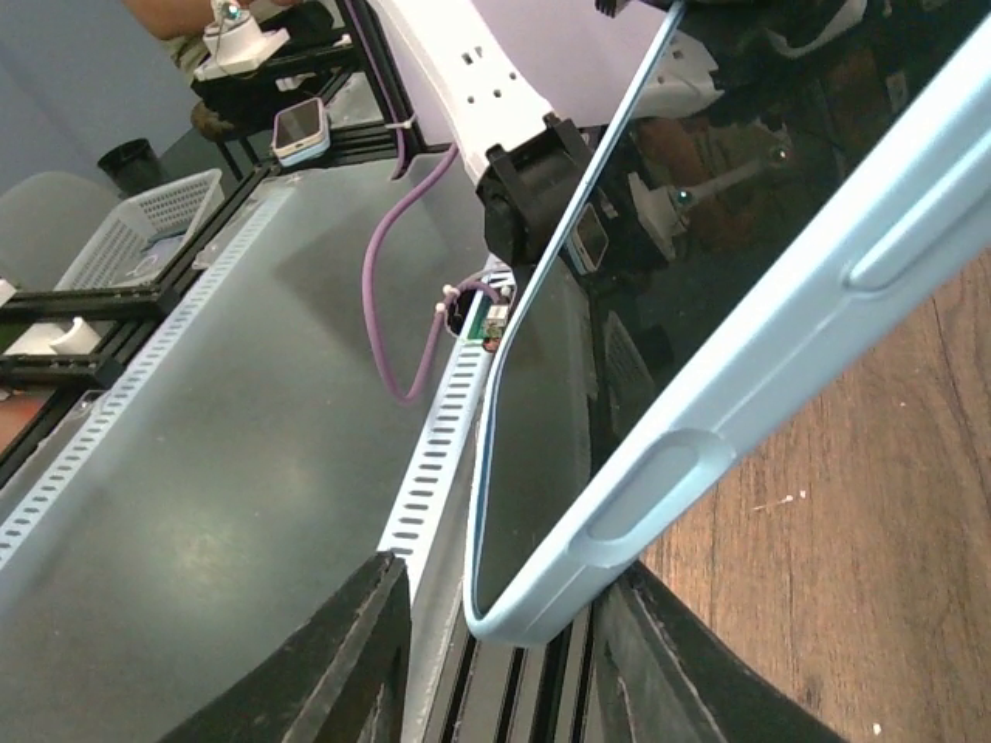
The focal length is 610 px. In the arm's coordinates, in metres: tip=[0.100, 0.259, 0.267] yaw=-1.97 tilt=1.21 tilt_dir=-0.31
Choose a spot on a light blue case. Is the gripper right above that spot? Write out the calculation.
Light blue case: pixel (903, 225)
Where the gripper would land: (502, 589)
Offset right in the picture ~ 0.047 m
Offset up in the picture ~ 0.005 m
Picture right, in the arm's axes = (cos(yaw), sin(yaw)) = (cos(-1.97), sin(-1.97)) = (-0.389, -0.921)
Picture up, in the arm's axes = (-sin(yaw), cos(yaw)) = (0.921, -0.389)
Move = offset right * picture right + offset up * picture up = 0.047 * (-0.389, -0.921) + 0.005 * (0.921, -0.389) = (-0.014, -0.045) m
New position = tip + move = (0.100, 0.259) + (-0.014, -0.045) = (0.086, 0.214) m
Distance to move = sqrt((-0.014)**2 + (-0.045)**2) = 0.047 m
Lined up (within 0.02 m)? 0.047 >= 0.02, so no
